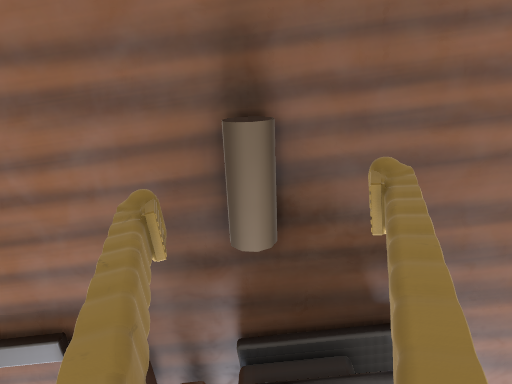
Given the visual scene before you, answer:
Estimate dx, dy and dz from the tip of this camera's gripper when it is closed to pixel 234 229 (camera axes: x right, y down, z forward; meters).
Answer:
(-0.026, 0.029, 0.082)

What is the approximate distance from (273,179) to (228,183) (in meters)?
0.041

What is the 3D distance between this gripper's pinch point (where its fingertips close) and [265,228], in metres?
0.082

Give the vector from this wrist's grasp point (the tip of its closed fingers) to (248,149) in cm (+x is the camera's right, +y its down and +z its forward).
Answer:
(-1.2, -4.2, 5.0)

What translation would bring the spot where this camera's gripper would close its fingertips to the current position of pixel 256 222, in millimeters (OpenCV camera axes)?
(-5, 22, 70)

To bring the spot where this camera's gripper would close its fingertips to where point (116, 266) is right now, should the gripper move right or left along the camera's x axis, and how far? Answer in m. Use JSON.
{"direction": "left", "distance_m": 0.064}

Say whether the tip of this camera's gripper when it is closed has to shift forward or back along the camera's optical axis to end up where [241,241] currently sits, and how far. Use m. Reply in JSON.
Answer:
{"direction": "forward", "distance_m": 0.079}

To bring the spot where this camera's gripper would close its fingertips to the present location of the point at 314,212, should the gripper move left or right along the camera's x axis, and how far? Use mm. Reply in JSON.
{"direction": "right", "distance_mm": 56}

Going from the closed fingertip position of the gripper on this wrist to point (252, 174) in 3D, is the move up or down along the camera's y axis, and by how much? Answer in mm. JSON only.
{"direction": "up", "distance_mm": 21}

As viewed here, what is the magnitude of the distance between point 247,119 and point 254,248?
118 mm

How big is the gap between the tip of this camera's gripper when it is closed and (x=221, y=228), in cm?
13.6

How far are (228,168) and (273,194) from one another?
4.9 centimetres

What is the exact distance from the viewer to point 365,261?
1.206 ft

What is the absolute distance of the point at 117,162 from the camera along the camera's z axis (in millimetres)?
338

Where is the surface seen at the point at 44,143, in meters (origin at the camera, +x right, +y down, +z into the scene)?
(-0.211, -0.048, 0.333)

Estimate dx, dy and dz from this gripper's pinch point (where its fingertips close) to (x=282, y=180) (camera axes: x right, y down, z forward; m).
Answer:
(0.022, -0.018, 0.107)

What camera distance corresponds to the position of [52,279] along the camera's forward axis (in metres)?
0.383

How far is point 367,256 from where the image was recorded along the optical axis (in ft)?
1.200

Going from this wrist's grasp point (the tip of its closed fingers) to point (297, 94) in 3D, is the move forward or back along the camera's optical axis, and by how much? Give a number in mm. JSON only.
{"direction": "forward", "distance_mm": 80}

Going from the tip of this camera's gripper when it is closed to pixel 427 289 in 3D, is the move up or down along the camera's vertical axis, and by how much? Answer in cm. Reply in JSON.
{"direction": "down", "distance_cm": 2.3}
